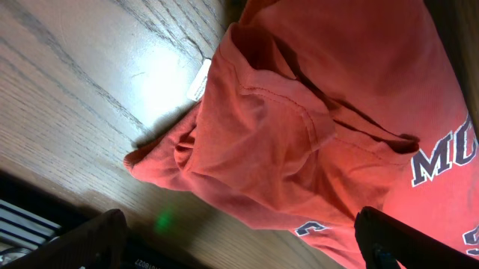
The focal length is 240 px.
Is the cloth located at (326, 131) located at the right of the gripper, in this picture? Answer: yes
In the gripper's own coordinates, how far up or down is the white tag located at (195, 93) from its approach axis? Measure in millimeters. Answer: The gripper should go 24 mm up.
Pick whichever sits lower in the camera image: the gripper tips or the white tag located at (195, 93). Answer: The gripper tips are lower in the camera image.
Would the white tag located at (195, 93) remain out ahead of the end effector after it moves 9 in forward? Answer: no
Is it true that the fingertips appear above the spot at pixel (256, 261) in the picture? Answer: Yes.
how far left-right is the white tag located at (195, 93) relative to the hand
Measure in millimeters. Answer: Something like 31 mm to the left.
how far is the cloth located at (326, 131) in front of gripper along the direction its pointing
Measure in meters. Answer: Roughly 0.075 m.
